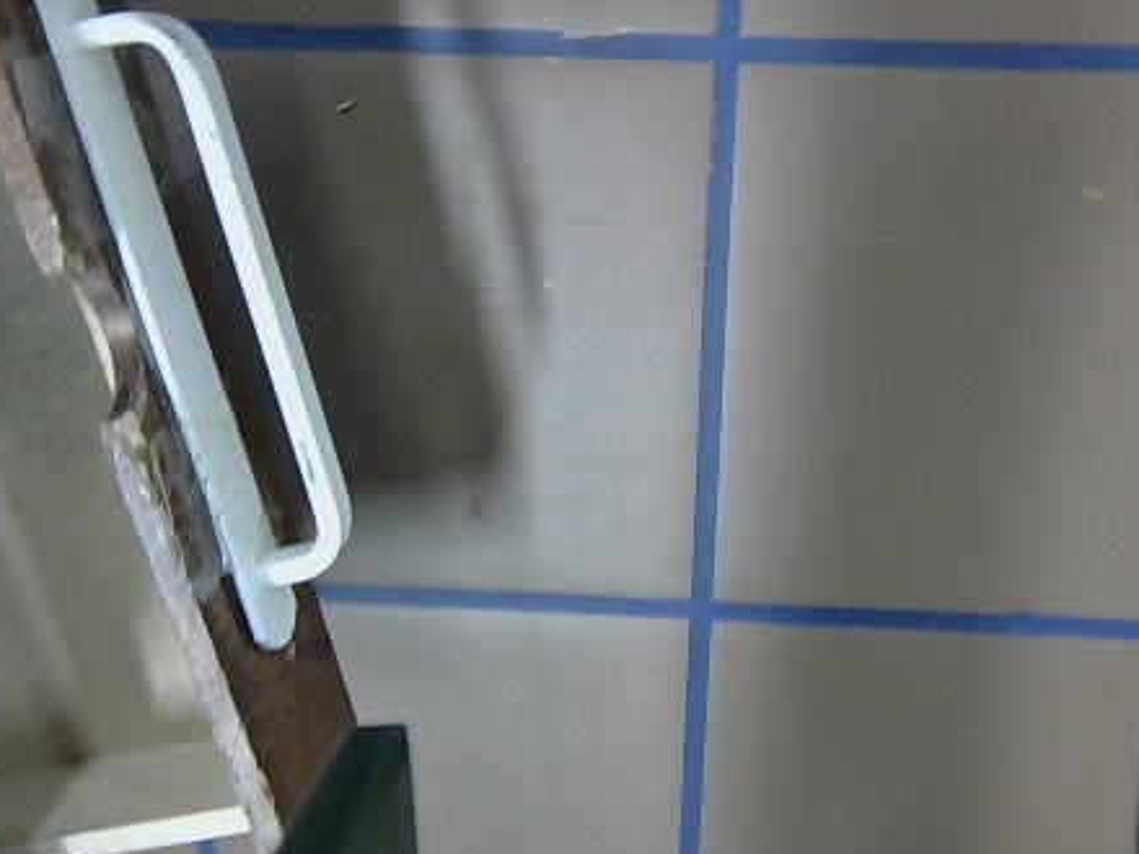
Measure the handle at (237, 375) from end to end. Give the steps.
True span ~ 16.3 cm
Edge pixels: (118, 13), (304, 579)
Span in the image = sqrt((304 - 118)**2 + (579 - 13)**2) = 596 px
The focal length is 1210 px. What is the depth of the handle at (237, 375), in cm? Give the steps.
Distance = focal length * true span / span in the image = 1210 * 16.3 / 596 = 33.1 cm
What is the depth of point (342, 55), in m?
0.459
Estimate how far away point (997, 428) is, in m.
0.495
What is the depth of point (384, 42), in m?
0.457
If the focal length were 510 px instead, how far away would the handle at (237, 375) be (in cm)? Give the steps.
Distance = focal length * true span / span in the image = 510 * 16.3 / 596 = 13.9 cm
